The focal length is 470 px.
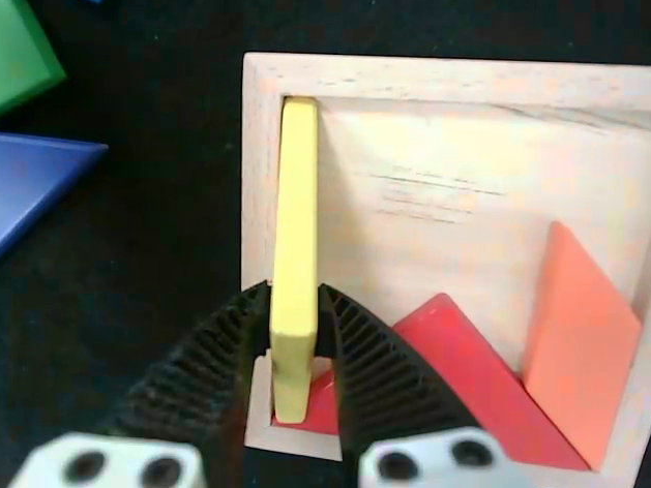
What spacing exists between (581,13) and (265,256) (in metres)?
0.11

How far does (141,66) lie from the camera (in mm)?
136

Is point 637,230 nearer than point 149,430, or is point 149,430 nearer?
point 149,430

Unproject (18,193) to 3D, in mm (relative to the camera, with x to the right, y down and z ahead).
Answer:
(-96, -16, 147)

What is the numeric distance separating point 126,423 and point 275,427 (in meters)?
0.09

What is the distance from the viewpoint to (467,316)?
0.15 meters

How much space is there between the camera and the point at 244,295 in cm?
12.2

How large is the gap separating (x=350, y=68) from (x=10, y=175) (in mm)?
109

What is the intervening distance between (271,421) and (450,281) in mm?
78

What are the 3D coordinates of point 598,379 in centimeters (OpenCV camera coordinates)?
(8.4, 4.2, 14.6)

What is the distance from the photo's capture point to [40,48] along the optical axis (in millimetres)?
131

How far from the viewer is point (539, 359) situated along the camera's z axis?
0.15m

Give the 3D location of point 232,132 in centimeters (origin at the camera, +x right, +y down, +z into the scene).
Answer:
(-2.8, -3.3, 13.8)

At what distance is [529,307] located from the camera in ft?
0.48

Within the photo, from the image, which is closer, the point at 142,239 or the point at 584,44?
the point at 584,44

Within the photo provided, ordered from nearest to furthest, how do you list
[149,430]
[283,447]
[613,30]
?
[149,430], [613,30], [283,447]

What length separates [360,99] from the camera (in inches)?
5.30

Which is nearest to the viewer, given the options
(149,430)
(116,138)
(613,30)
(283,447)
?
(149,430)

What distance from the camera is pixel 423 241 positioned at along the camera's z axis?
0.14 m

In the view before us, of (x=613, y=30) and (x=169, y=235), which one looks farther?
(x=169, y=235)

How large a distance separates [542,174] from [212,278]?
4.10 inches

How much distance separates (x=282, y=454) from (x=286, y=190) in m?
0.10

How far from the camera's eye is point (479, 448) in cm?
7.9
